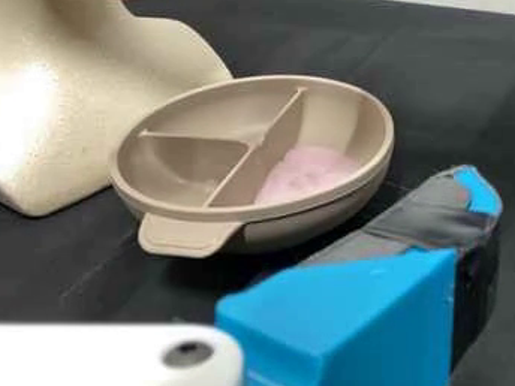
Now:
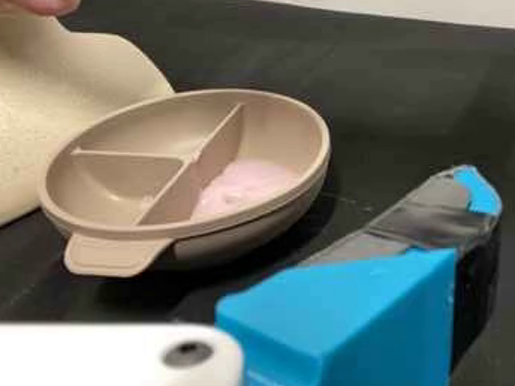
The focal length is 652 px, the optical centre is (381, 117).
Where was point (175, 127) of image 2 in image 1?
[239, 112]
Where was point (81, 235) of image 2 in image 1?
[153, 214]
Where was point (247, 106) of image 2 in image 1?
[308, 93]
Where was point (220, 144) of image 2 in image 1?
[282, 130]
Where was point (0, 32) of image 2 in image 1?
[71, 14]
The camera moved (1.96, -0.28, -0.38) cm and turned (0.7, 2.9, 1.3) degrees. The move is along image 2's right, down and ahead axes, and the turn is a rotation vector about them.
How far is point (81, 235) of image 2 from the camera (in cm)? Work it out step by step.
Same point in image 1: (153, 214)
Lens distortion: small
Without the rotation = (153, 214) rotated by (-0.7, -2.9, -1.3) degrees = (117, 230)
Parallax in x = 117 − 81 = 36 px
Pixels from centre = 117 − 381 = -264 px
Depth = (focal length × move right − pixels from centre × move ahead) ÷ parallax = (652 × 1.96 − (-264) × (-0.38)) ÷ 36 = (1277.92 − 100.32) ÷ 36 = 1177.6 ÷ 36 = 32.7 cm
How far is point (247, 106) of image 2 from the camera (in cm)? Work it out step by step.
Same point in image 1: (308, 93)
Lens distortion: small
Without the rotation = (308, 93) rotated by (-0.7, -2.9, -1.3) degrees = (274, 103)
Parallax in x = 274 − 247 = 27 px
Pixels from centre = 274 − 381 = -107 px
Depth = (focal length × move right − pixels from centre × move ahead) ÷ parallax = (652 × 1.96 − (-107) × (-0.38)) ÷ 27 = (1277.92 − 40.66) ÷ 27 = 1237.26 ÷ 27 = 45.8 cm
